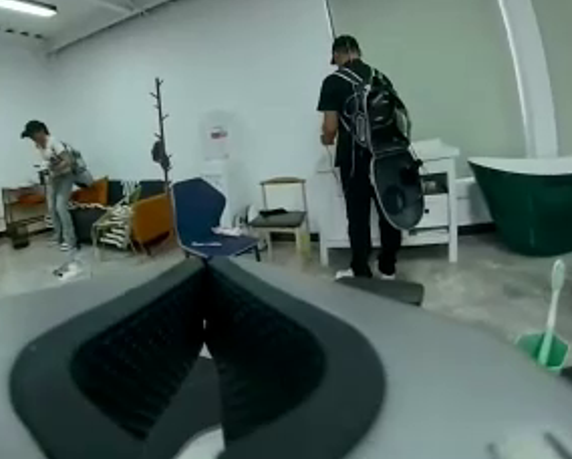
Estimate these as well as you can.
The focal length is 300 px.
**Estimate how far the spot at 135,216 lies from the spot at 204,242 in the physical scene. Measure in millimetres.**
1109 millimetres.

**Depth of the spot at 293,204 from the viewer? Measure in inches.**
98.1 inches.

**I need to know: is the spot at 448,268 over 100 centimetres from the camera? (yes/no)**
Yes.

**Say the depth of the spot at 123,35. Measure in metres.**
2.725 metres.

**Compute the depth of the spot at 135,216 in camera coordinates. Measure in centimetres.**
264.2 centimetres.

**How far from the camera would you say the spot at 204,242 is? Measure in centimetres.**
194.4 centimetres.

